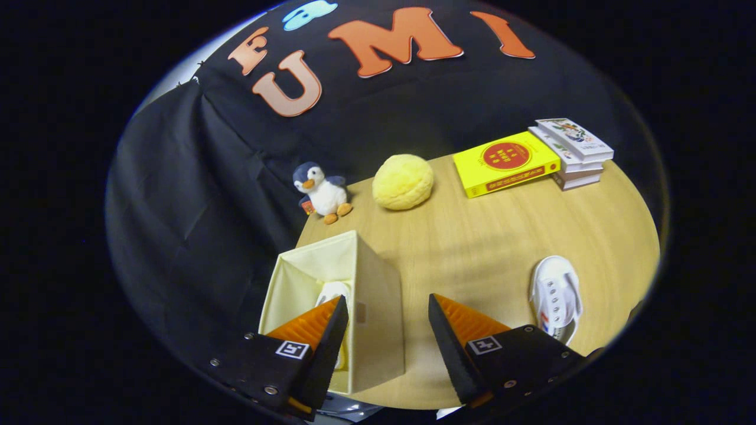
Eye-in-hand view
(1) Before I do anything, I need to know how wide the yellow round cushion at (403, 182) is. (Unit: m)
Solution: I'd say 0.144 meters.
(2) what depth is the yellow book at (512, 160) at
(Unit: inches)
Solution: 14.4 inches or so.
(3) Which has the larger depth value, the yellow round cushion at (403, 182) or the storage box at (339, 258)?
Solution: The yellow round cushion.
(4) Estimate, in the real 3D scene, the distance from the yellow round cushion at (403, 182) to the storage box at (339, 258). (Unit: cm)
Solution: It's about 24.2 centimeters.
